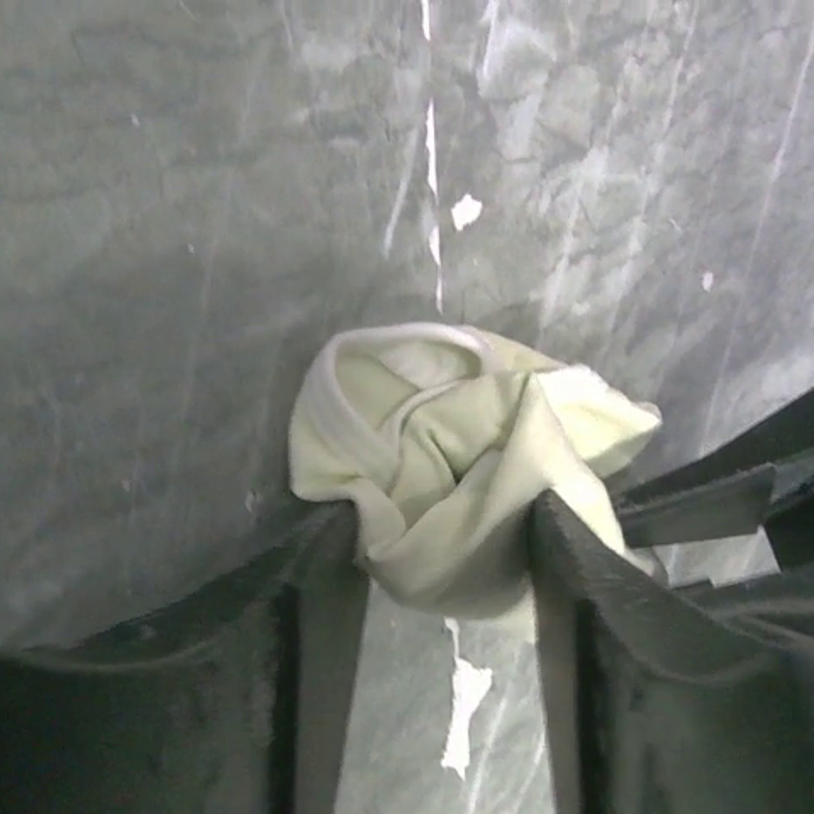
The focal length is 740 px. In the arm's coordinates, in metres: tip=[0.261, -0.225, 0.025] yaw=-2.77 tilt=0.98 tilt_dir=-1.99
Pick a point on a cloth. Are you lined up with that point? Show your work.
Cloth: at (446, 424)
Spot straight below the gripper: (448, 497)
Gap right in the picture ~ -0.002 m
Gap up in the picture ~ 0.016 m
Picture right, in the arm's axes = (cos(yaw), sin(yaw)) = (cos(-2.77), sin(-2.77)) = (-0.932, -0.363)
Picture up, in the arm's axes = (-sin(yaw), cos(yaw)) = (0.363, -0.932)
Move = gap right * picture right + gap up * picture up = -0.002 * (-0.932, -0.363) + 0.016 * (0.363, -0.932) = (0.008, -0.014) m
New position = tip + move = (0.261, -0.225) + (0.008, -0.014) = (0.269, -0.239) m
Length of the move = sqrt(0.008**2 + (-0.014)**2) = 0.016 m
Lined up (within 0.02 m)? 0.016 < 0.02, so yes
